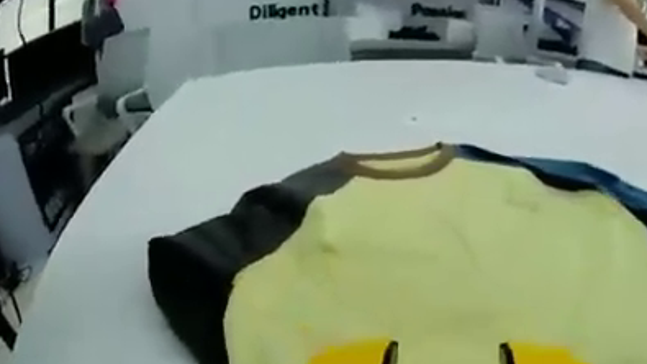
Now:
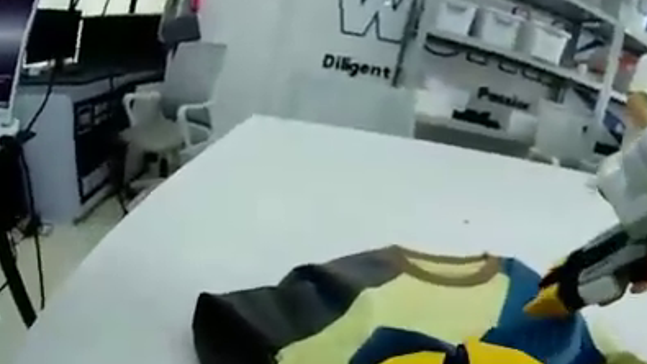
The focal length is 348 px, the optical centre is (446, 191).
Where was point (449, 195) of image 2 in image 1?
[393, 101]
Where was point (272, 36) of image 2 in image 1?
[194, 4]
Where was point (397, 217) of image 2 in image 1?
[342, 129]
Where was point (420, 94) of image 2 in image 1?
[351, 21]
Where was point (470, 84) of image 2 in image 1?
[402, 3]
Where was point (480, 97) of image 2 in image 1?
[414, 13]
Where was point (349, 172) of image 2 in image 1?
[289, 102]
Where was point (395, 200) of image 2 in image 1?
[338, 115]
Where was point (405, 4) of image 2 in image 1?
out of view
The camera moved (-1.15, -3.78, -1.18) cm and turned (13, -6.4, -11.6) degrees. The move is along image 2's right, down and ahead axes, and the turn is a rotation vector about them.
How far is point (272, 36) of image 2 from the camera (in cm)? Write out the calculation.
Match in image 1: (194, 4)
Lens distortion: too large to triangulate
Depth by eye ≈ 207.9 cm
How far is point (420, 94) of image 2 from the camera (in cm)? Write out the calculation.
Match in image 1: (351, 21)
Lens distortion: too large to triangulate
Depth by eye ≈ 209.0 cm
